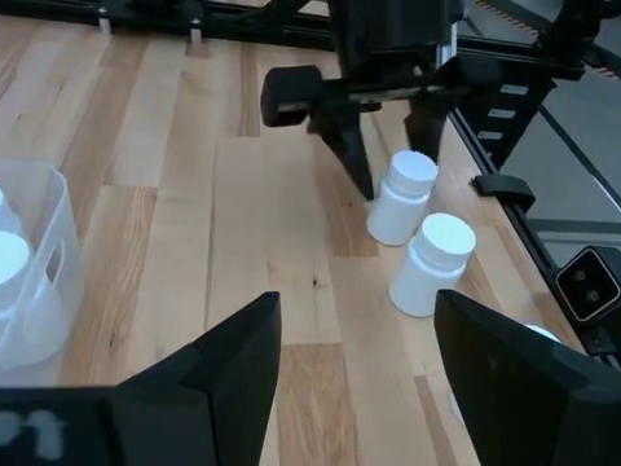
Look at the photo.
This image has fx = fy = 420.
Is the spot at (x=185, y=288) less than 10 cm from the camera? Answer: No
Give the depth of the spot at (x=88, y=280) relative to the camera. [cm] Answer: Somewhere near 28.3 cm.
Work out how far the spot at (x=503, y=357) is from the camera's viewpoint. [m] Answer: About 0.070 m from the camera.
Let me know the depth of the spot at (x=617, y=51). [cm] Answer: Its depth is about 347.7 cm.
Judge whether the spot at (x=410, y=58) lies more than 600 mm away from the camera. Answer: No
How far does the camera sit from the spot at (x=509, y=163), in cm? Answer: Approximately 203.9 cm.
